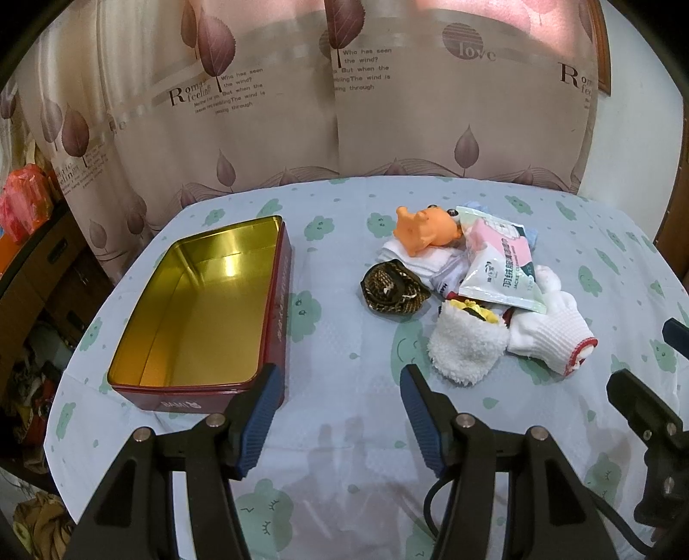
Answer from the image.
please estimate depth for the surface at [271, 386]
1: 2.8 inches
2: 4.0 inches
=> 2
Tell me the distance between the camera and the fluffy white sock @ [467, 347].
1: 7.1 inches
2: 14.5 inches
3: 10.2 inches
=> 1
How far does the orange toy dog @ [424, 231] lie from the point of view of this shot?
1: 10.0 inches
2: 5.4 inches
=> 1
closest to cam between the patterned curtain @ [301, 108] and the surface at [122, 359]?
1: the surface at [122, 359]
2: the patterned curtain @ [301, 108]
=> 1
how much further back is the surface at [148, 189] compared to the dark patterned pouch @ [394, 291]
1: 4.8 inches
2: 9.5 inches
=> 2
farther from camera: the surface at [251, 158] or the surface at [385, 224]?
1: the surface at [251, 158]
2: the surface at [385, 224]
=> 1
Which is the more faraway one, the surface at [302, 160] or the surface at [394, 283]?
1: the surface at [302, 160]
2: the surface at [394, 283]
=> 1
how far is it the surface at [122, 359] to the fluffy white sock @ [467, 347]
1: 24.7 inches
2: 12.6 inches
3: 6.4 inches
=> 2
